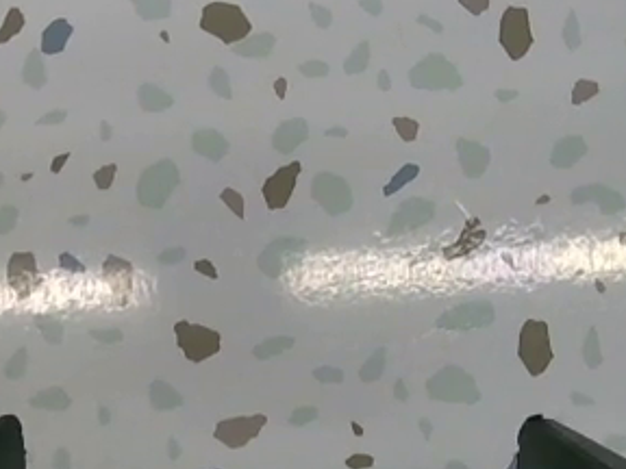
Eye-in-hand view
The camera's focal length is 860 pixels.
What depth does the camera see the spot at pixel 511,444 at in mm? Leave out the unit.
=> 312
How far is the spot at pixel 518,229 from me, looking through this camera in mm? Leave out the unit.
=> 325
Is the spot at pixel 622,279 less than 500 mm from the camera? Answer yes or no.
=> Yes
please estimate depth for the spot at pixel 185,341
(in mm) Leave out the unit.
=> 332
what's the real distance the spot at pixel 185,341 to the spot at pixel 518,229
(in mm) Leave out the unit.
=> 134
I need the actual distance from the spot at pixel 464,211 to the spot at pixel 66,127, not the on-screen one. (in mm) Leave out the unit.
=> 163
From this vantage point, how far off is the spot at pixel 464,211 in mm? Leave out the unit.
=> 329
